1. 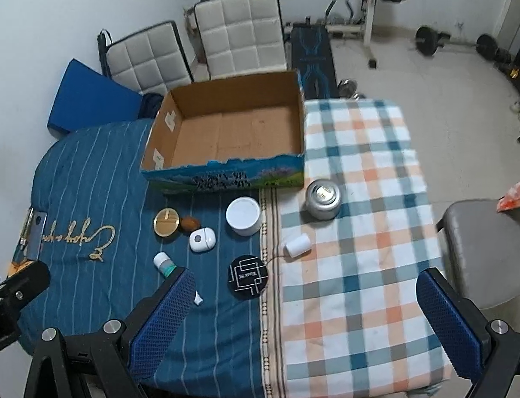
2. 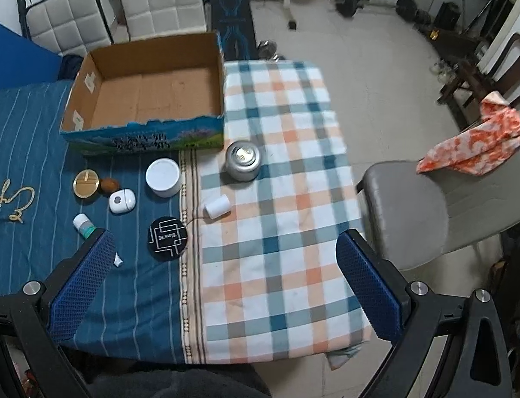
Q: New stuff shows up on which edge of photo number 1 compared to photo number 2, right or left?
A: Left
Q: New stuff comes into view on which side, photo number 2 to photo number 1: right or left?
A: Left
